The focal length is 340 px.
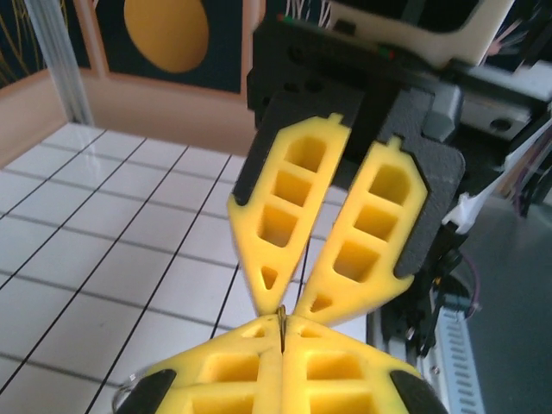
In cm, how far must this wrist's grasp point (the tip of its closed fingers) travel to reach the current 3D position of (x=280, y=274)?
1.6

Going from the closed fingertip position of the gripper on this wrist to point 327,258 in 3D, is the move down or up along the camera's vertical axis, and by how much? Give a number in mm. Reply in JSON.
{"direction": "up", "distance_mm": 20}

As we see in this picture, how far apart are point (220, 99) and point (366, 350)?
743 mm

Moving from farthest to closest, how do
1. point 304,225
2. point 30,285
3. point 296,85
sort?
1. point 30,285
2. point 296,85
3. point 304,225

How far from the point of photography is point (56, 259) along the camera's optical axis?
19.94 inches

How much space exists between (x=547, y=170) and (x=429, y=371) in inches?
19.17

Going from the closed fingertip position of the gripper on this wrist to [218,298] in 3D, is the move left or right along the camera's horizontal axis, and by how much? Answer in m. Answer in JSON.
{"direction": "left", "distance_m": 0.080}

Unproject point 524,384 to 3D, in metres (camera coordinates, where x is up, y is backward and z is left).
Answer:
(-0.222, -0.428, -0.317)

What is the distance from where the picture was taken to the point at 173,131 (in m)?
0.818

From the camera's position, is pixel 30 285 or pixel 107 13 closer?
pixel 30 285

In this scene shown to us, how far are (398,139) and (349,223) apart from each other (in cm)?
2.9

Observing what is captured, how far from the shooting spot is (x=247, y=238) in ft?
0.324

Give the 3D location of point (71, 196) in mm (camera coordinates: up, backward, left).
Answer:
(23, -609, 366)

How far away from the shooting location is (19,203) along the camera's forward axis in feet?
1.918

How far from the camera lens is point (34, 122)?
738mm

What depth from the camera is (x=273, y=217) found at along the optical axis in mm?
103

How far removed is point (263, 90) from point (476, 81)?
7.3 centimetres

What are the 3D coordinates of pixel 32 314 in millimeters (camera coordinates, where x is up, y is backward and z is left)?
(-137, -439, 315)

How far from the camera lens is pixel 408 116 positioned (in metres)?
0.101

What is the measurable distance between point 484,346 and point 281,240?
0.488 m

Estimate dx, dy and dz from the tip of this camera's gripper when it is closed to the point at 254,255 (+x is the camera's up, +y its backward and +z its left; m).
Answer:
(0.021, -0.004, 0.007)

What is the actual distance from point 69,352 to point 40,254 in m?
0.180

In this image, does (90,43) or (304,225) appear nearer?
(304,225)

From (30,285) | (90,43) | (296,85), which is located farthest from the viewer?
(90,43)

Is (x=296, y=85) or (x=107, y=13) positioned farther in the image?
(x=107, y=13)

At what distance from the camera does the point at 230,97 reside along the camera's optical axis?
0.741 m

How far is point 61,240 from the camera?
534 millimetres
